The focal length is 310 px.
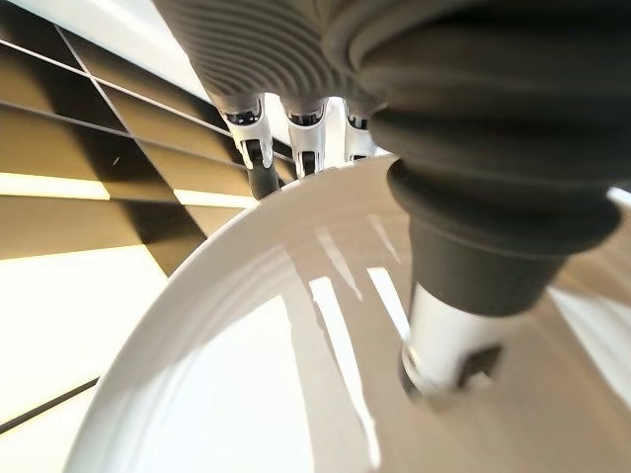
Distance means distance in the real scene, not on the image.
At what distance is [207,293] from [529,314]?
13.3cm

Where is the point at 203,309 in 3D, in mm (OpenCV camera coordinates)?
(-48, 32, 134)

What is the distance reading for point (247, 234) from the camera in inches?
5.55

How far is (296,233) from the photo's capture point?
14.6 cm

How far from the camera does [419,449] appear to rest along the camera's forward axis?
10.7 cm

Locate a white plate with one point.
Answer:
(295, 374)

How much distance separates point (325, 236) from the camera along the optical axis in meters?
0.15

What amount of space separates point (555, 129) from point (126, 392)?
0.487 ft

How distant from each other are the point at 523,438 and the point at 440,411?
2.7 cm

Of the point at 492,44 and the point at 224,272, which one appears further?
the point at 224,272

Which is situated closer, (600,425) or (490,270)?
(490,270)

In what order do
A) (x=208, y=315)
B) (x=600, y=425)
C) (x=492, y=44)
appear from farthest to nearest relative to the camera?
1. (x=208, y=315)
2. (x=600, y=425)
3. (x=492, y=44)

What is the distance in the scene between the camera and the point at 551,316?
0.12 metres

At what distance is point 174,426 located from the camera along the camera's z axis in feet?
0.38

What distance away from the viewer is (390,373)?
123 millimetres

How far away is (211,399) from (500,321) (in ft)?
0.35

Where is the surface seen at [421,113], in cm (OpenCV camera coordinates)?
(1.8, -2.1, 5.5)

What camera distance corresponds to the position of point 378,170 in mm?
135
